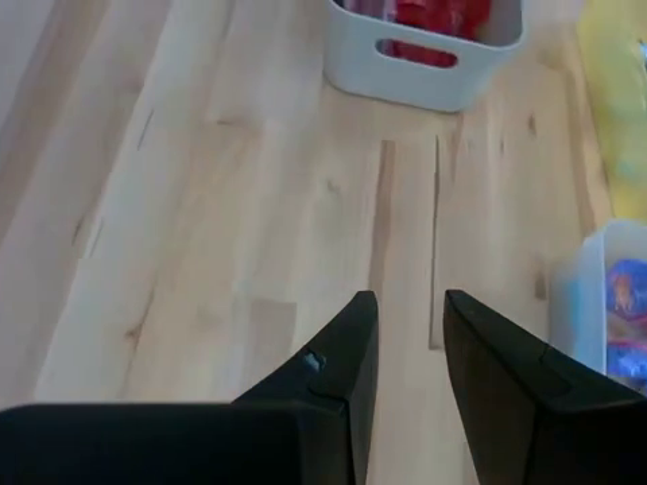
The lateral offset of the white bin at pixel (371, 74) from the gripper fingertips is 1.6 cm left.
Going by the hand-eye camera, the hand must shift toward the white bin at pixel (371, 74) up.
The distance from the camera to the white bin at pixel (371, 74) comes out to 32.3 cm.
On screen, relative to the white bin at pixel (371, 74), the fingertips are lower.
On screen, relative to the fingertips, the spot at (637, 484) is lower.
